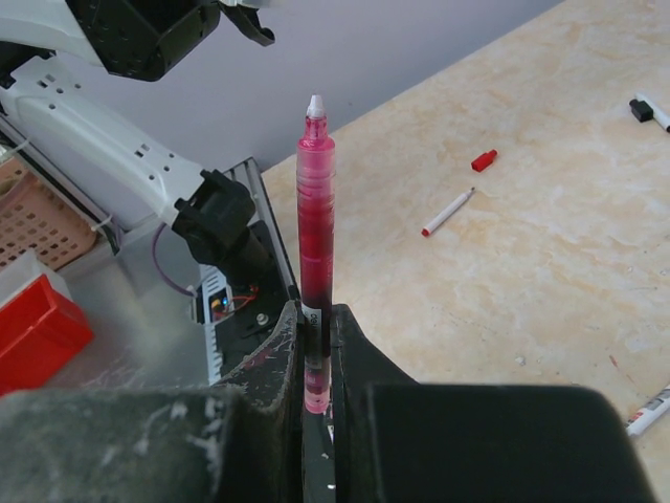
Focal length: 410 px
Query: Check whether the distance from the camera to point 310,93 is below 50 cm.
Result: no
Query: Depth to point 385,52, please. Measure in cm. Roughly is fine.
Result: 73 cm
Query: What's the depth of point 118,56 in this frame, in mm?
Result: 266 mm
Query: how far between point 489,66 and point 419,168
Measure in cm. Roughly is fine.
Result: 25 cm
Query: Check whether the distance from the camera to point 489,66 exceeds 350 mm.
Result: yes
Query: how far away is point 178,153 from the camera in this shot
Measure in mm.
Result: 739 mm
